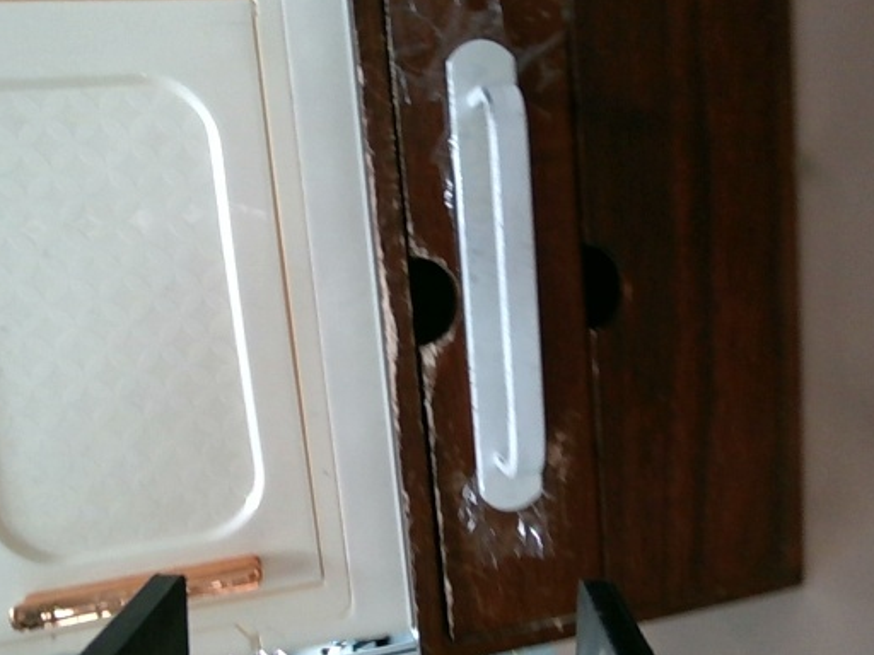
> What offset, measured in the gripper's frame, separates the fingertips from the long white bar handle?
4.1 cm to the right, 6.0 cm up and 13.2 cm forward.
